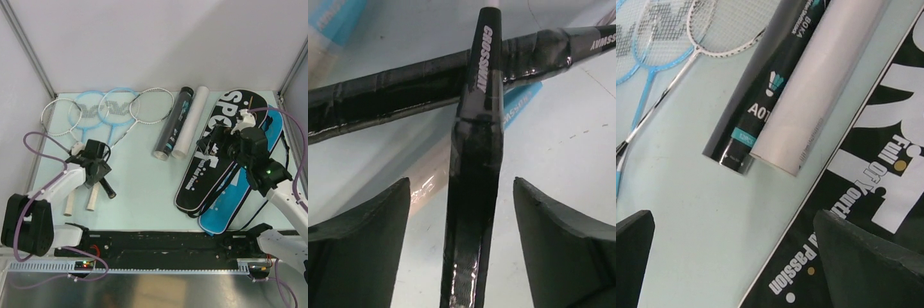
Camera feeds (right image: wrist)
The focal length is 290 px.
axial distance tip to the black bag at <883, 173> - 120 millimeters
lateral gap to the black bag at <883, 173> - right: 163 millimeters
